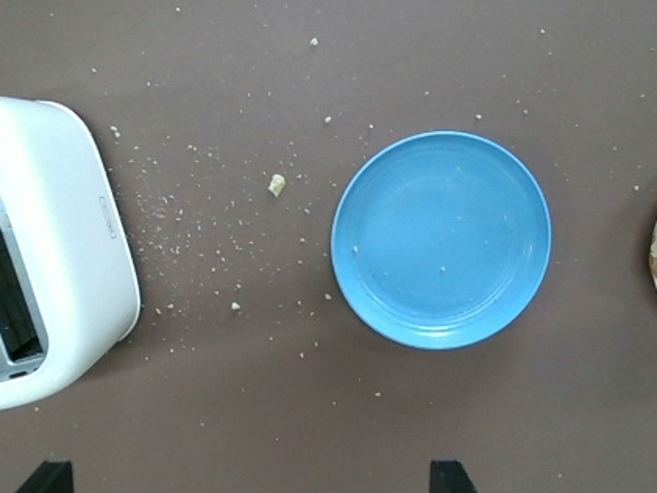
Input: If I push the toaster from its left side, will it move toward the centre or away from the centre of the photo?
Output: toward the centre
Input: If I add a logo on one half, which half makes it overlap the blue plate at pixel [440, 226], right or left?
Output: right
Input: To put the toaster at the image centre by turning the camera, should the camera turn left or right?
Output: left
